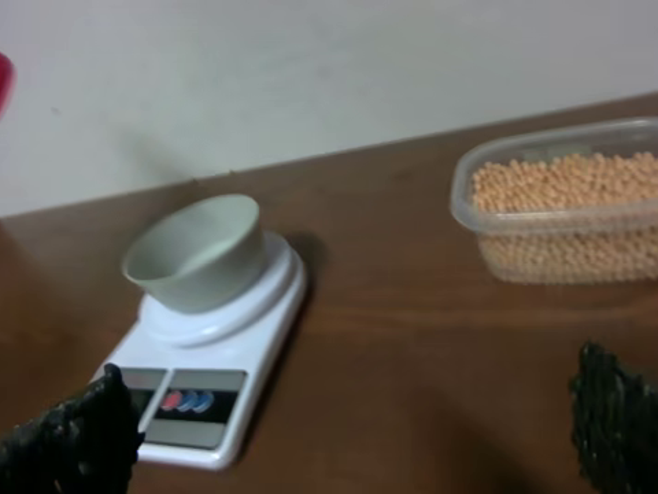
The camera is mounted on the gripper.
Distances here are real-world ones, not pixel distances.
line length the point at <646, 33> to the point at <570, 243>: 34.8 centimeters
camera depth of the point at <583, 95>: 51.1 centimeters
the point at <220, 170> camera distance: 71.9 centimeters
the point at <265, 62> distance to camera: 59.1 centimeters
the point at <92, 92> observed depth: 69.3 centimeters
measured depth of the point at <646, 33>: 46.0 centimeters
